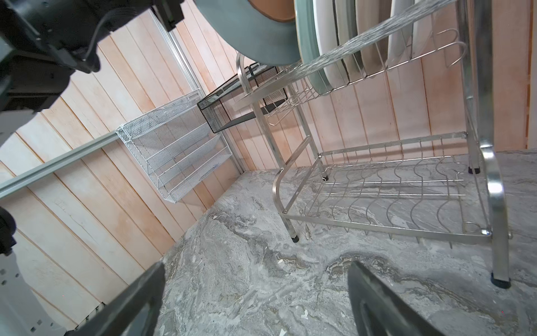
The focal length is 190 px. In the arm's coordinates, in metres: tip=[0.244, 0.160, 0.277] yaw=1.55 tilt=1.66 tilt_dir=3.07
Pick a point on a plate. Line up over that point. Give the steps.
Plate: at (271, 48)
Where the gripper would land: below the picture
Error right in the picture ~ 0.077 m
Error up in the picture ~ 0.239 m
Picture right, in the arm's axes = (cos(yaw), sin(yaw)) = (cos(1.55), sin(1.55)) = (0.021, 1.000)
Picture up, in the arm's axes = (-sin(yaw), cos(yaw)) = (-1.000, 0.021)
Move = error right * picture right + error up * picture up = 0.077 * (0.021, 1.000) + 0.239 * (-1.000, 0.021) = (-0.237, 0.082) m
Target = tip + move = (0.244, 0.160) + (-0.237, 0.082) = (0.007, 0.242) m
Distance to move = sqrt((-0.237)**2 + 0.082**2) = 0.251 m
Lined up already (within 0.02 m)? 0.251 >= 0.02, so no
